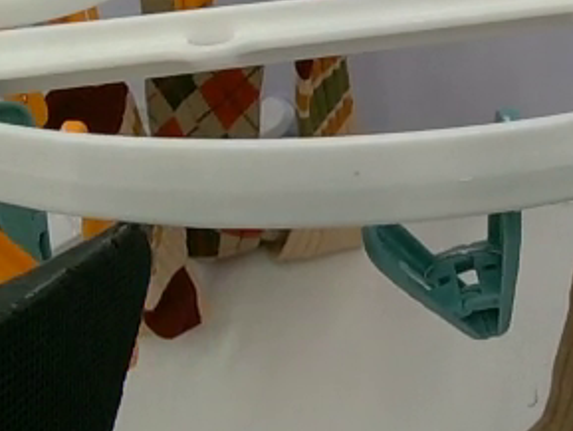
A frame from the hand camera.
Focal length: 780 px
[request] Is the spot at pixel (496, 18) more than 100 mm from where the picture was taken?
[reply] yes
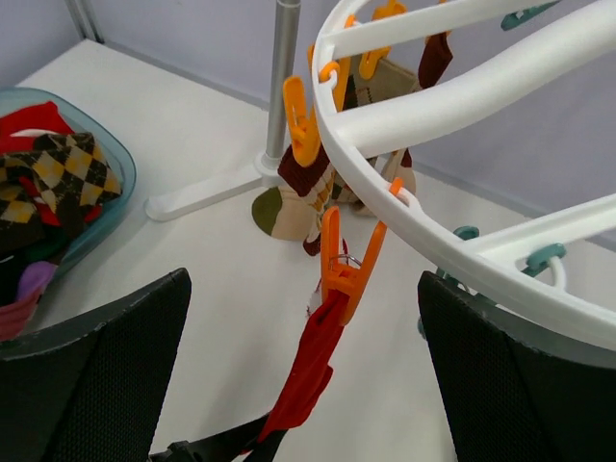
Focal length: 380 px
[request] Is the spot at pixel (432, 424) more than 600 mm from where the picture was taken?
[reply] no
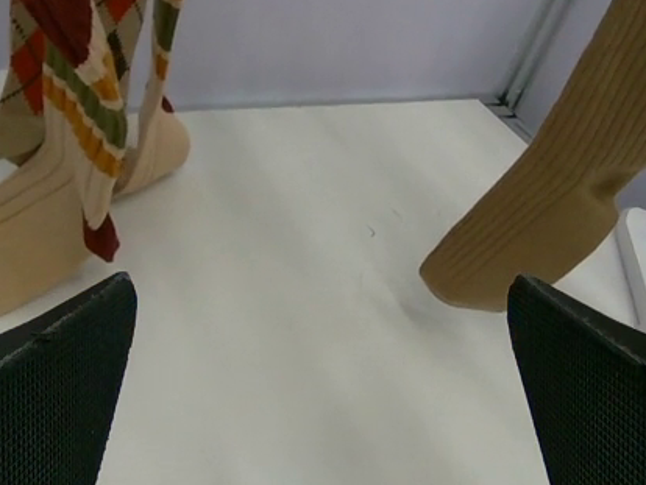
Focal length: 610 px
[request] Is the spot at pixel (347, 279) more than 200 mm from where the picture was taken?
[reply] yes
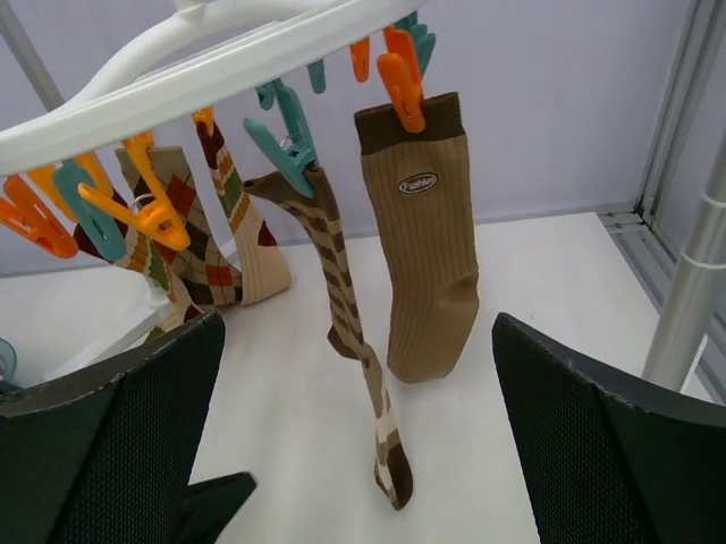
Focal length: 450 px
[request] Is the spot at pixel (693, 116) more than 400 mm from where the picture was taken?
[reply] yes
